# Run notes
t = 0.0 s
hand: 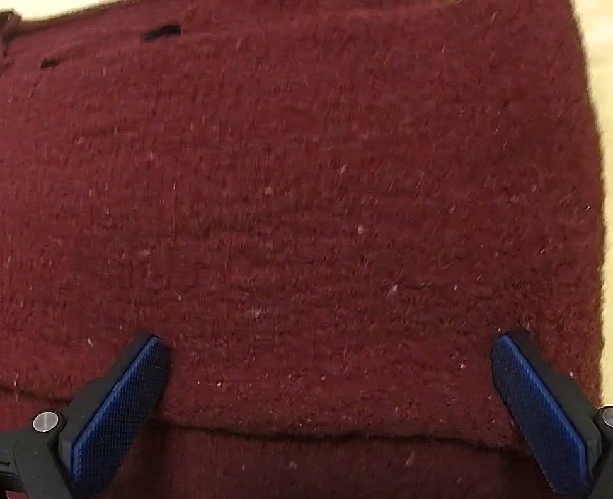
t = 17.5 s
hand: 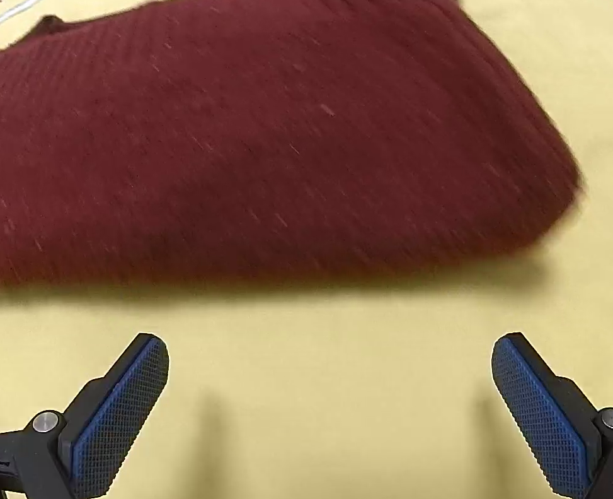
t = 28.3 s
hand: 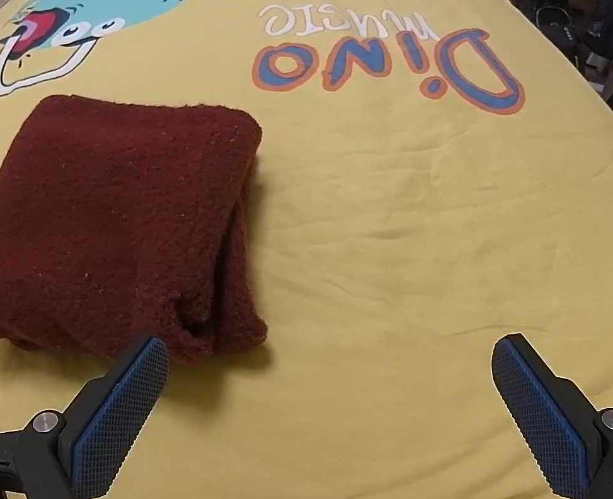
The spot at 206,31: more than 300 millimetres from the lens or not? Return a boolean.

true

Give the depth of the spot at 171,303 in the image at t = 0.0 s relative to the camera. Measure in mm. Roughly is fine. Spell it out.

one hundred nine millimetres

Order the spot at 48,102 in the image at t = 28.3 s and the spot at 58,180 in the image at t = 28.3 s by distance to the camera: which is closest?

the spot at 58,180 in the image at t = 28.3 s

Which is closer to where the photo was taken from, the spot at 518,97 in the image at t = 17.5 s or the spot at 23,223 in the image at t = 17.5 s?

the spot at 518,97 in the image at t = 17.5 s

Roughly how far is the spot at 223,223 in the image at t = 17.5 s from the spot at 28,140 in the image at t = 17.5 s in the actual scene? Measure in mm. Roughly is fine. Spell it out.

one hundred thirty-eight millimetres

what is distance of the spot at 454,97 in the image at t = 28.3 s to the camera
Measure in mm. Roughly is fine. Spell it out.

four hundred eight millimetres

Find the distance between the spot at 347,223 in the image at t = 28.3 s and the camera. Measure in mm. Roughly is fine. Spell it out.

three hundred sixteen millimetres

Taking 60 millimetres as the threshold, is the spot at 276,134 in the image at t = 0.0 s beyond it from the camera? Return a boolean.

true

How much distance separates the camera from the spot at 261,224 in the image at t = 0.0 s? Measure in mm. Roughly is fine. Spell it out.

one hundred eleven millimetres

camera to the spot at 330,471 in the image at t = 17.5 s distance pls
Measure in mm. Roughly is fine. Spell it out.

one hundred twenty-five millimetres

